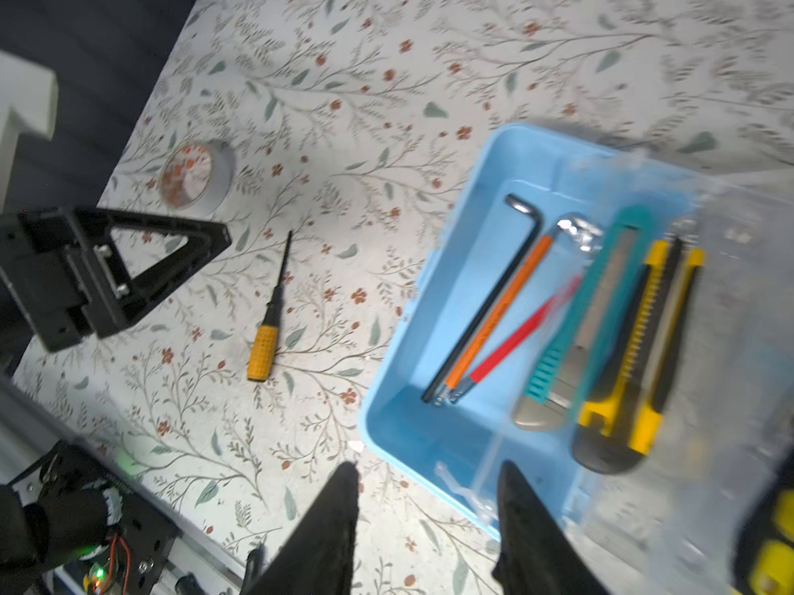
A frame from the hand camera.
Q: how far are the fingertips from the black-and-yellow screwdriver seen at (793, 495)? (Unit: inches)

6.7in from the fingertips.

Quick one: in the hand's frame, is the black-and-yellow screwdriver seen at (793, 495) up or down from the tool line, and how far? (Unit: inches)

Shift 2.0in down.

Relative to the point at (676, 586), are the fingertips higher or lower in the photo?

In the photo, the fingertips appear higher than the point at (676, 586).

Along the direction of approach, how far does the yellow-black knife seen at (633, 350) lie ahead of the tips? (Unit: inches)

Around 4.1in to go.

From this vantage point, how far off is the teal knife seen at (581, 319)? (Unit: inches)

I'd estimate 8.6in.

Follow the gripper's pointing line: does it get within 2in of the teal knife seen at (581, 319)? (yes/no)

No.

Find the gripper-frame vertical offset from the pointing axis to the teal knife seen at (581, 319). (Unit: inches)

The gripper's vertical error to the teal knife seen at (581, 319), expressed in its own frame, is 1.0in down.

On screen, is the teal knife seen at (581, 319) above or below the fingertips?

The teal knife seen at (581, 319) appears above the fingertips in the photo.

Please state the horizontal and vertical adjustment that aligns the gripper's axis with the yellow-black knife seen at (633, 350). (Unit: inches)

The gripper should go 5.1in to the right and 1.4in down.

